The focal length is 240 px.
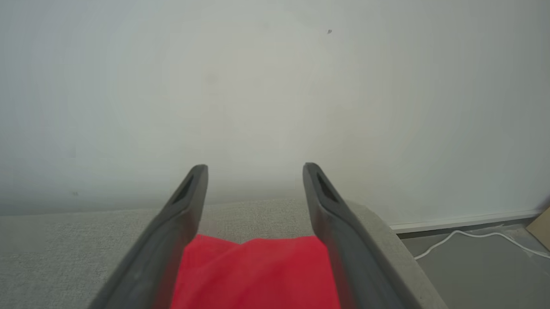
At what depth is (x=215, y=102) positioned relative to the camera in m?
0.364

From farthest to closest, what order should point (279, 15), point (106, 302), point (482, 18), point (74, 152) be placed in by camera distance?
1. point (482, 18)
2. point (74, 152)
3. point (279, 15)
4. point (106, 302)

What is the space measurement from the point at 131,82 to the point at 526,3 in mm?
669

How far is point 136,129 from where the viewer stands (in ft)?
1.152

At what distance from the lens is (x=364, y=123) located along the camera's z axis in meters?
0.471

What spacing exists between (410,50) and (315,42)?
0.577 feet

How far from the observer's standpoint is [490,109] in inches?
20.21

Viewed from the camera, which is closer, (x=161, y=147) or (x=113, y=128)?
(x=113, y=128)

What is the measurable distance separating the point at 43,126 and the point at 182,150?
0.198 meters

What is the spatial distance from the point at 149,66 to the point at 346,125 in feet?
1.145

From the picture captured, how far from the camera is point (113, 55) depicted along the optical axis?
30.3cm

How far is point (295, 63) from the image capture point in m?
0.363

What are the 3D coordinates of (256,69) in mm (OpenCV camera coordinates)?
(-27, -127, 350)

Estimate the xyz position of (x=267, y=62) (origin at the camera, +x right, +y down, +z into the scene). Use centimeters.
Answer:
(-1.0, -13.6, 34.8)

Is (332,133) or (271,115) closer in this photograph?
(271,115)

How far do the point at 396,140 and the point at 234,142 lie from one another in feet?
1.090

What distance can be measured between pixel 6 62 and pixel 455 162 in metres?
0.868

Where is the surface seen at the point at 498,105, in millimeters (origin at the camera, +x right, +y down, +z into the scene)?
(477, -105, 513)

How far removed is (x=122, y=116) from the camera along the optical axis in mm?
334

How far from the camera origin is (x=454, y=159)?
581 mm

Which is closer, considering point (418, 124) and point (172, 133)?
point (172, 133)

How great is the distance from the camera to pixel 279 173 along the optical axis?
0.502 metres

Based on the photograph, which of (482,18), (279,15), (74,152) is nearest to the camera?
(279,15)
